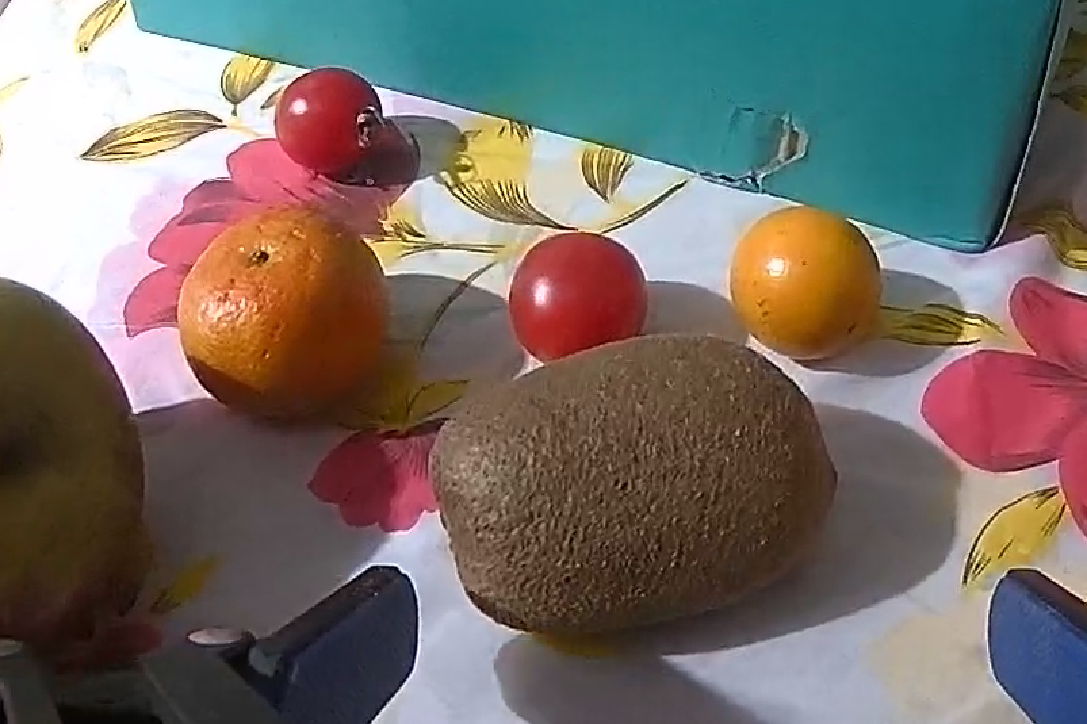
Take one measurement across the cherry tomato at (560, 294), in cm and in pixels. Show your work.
Physical span: about 2.8 cm
Edges: (509, 310), (641, 271)
Span in pixels = sqrt((641 - 509)^2 + (310 - 271)^2) = 138 px
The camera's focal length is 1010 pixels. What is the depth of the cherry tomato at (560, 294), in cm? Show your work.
Depth = focal length * physical span / span in pixels = 1010 * 2.8 / 138 = 20.5 cm
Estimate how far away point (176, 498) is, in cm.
18.7
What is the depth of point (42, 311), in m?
0.154
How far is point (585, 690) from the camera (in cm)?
16.6
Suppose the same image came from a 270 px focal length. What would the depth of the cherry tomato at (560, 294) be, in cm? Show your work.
Depth = focal length * physical span / span in pixels = 270 * 2.8 / 138 = 5.5 cm
